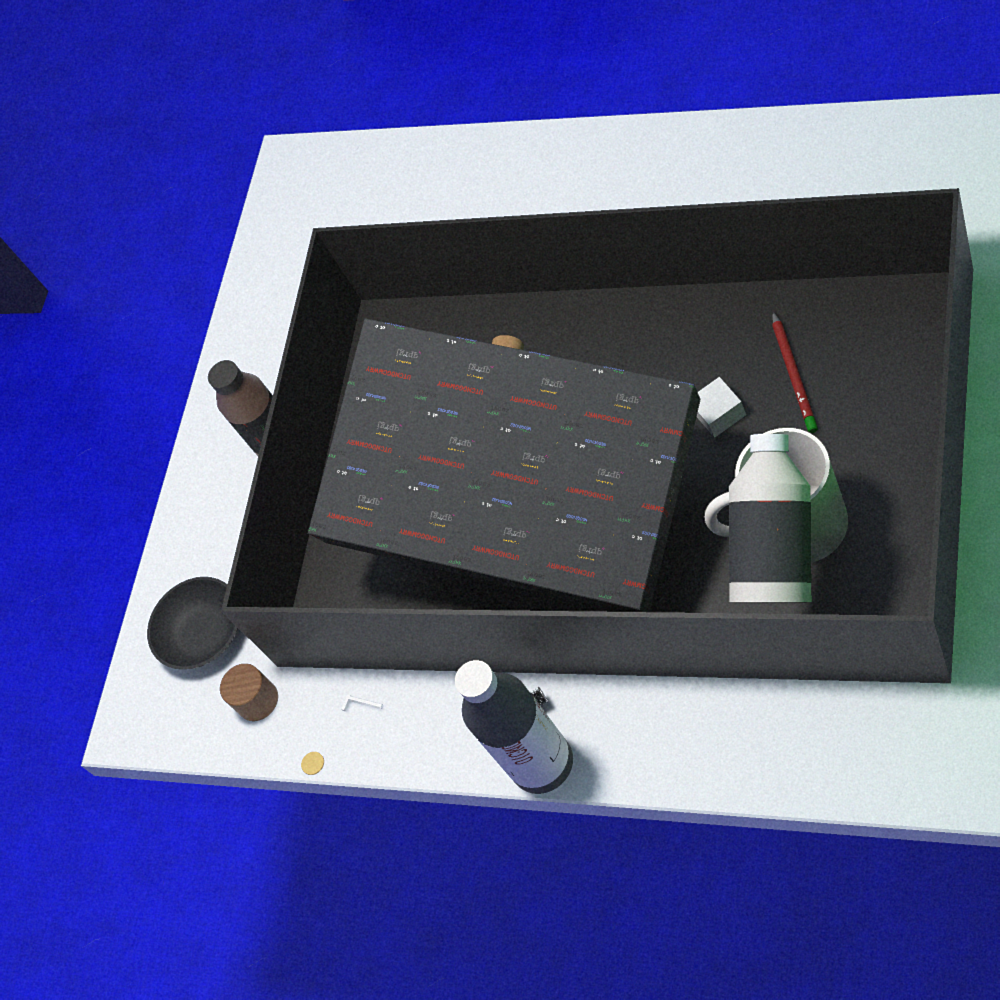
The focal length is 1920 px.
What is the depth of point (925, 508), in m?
1.612
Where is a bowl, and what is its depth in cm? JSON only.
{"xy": [190, 624], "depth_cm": 178.7}
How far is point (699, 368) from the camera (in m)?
1.749
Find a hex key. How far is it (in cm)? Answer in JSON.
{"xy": [360, 701], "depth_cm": 169.1}
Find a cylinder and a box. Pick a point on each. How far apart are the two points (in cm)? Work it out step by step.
Cylinder: pixel (249, 692), depth ≈ 169.1 cm
Box: pixel (506, 465), depth ≈ 161.0 cm
Difference in the image plane ≈ 30.1 cm
Depth difference = 169.1 - 161.0 = 8.1 cm
Straight-line distance = sqrt(difference in the image plane^2 + depth difference^2) = sqrt(30.1^2 + 8.1^2) = 31.2 cm
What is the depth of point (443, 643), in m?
1.627
